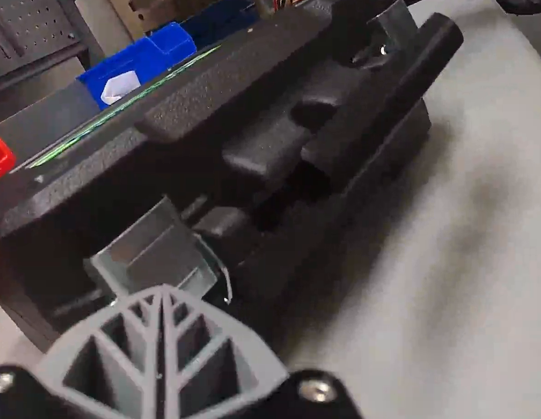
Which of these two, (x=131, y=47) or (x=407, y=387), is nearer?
(x=407, y=387)

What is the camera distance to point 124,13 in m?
1.057

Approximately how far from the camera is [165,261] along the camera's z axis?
5.46 inches

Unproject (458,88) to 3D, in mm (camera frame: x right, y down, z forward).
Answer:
(143, -89, 349)

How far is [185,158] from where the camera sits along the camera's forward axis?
0.520ft

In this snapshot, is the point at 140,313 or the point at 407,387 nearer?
the point at 140,313

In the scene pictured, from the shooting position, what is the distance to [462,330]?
167 mm

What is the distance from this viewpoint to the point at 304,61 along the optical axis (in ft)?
0.675

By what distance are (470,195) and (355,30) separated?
10.1cm

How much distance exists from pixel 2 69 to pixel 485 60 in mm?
636

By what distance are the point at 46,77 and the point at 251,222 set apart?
0.724m

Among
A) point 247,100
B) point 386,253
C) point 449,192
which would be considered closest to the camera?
point 247,100

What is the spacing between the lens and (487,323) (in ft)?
0.539

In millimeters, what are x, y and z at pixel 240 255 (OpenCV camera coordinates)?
(-9, 16, 158)

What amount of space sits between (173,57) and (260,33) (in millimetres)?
519

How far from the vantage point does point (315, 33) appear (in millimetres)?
213

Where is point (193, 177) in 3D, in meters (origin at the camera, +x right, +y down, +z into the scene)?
(-0.026, -0.011, 0.161)

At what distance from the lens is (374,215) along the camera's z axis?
25.5cm

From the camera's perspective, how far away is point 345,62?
23.0cm

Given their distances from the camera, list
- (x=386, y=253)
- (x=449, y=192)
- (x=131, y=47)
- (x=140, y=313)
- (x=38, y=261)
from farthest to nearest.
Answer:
(x=131, y=47) > (x=449, y=192) > (x=386, y=253) > (x=38, y=261) > (x=140, y=313)

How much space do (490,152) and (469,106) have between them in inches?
2.82

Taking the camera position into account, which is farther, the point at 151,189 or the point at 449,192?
the point at 449,192

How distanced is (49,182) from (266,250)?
0.082 meters
